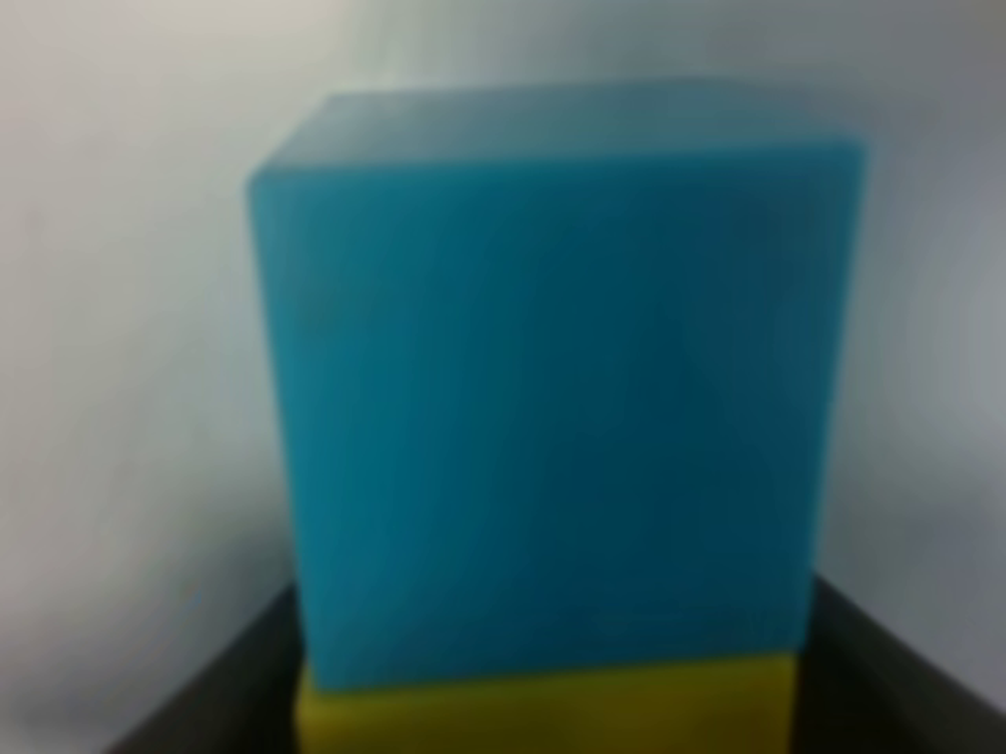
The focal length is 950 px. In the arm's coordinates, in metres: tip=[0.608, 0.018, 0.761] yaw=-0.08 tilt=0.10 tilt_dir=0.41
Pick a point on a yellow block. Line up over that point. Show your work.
Yellow block: pixel (544, 709)
Going straight down, the gripper lands at: (526, 616)
Offset right in the image ~ -0.001 m
Offset up in the image ~ 0.005 m (measured in the arm's xy plane; from this camera angle, the point appears below the landing spot)
Image right, in the arm's axes = (cos(yaw), sin(yaw)) = (cos(-0.08), sin(-0.08)) = (0.997, -0.080)
Image up, in the arm's axes = (-sin(yaw), cos(yaw)) = (0.080, 0.997)
Move = offset right * image right + offset up * image up = -0.001 * (0.997, -0.080) + 0.005 * (0.080, 0.997) = (-0.001, 0.005) m
Goal = tip + move = (0.608, 0.018) + (-0.001, 0.005) = (0.607, 0.023) m
Length of the move = sqrt((-0.001)**2 + 0.005**2) = 0.005 m
Lined up to begin with (within 0.02 m)? 0.005 < 0.02, so yes
